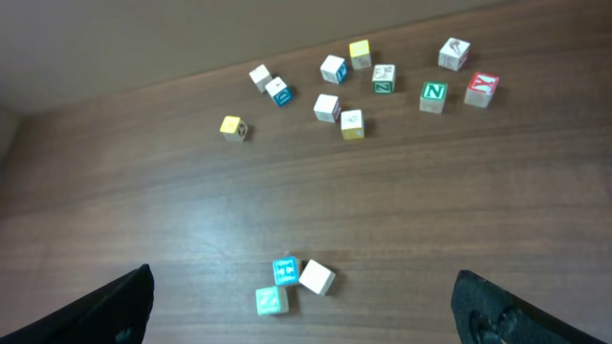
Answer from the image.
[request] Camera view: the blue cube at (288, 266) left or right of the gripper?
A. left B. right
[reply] A
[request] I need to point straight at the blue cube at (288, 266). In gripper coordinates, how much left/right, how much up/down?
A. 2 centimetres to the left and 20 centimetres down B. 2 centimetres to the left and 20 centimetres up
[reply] A
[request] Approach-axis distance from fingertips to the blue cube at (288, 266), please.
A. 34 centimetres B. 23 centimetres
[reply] B
